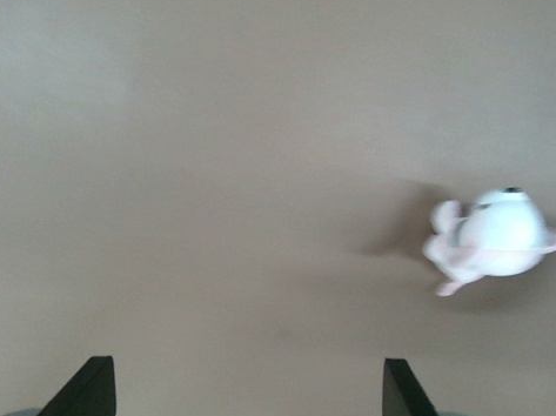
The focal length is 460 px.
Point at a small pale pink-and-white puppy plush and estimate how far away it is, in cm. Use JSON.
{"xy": [502, 237], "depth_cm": 54.4}
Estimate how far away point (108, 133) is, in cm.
62.3
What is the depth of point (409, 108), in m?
0.670
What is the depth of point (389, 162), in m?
0.681
